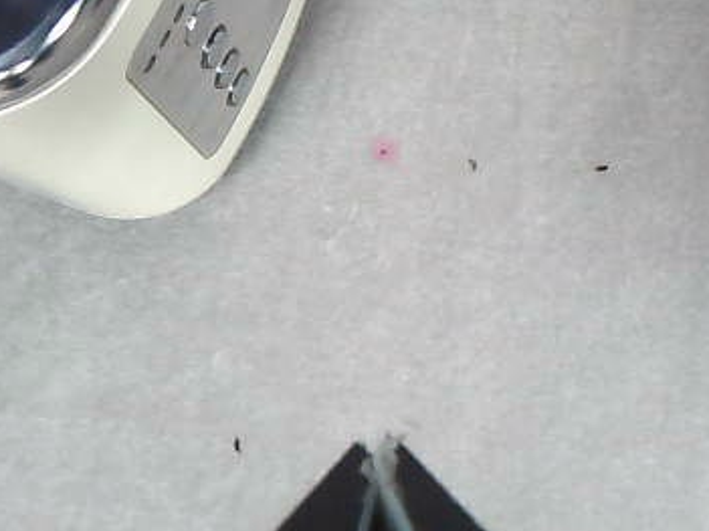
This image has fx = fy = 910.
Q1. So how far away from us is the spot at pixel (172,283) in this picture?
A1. 0.366 m.

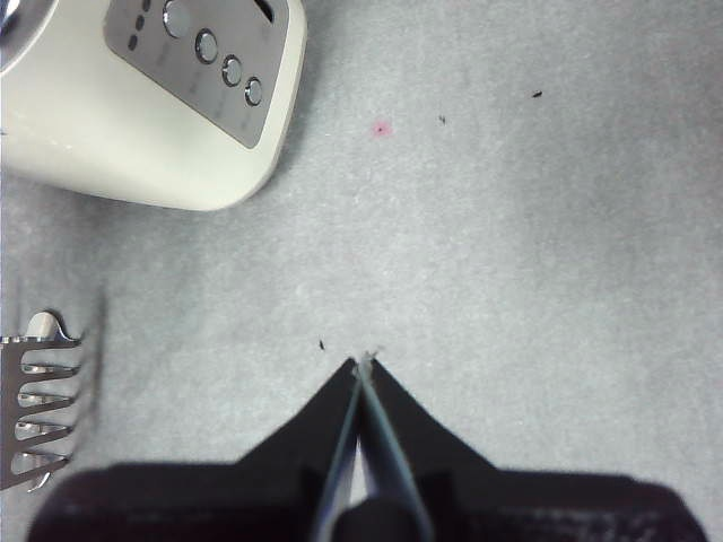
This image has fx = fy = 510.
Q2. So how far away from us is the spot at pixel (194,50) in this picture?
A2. 0.208 m.

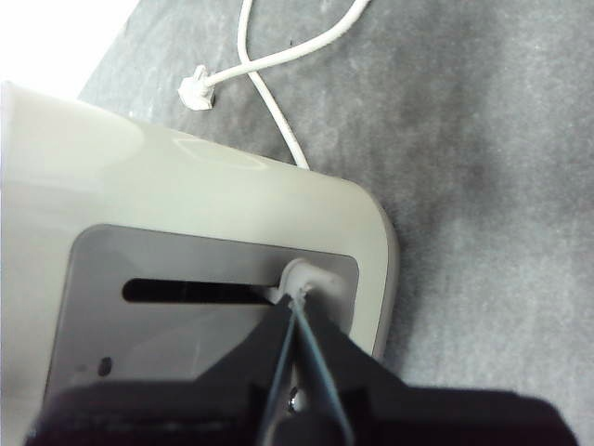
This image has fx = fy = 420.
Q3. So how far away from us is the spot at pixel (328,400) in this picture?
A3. 0.083 m.

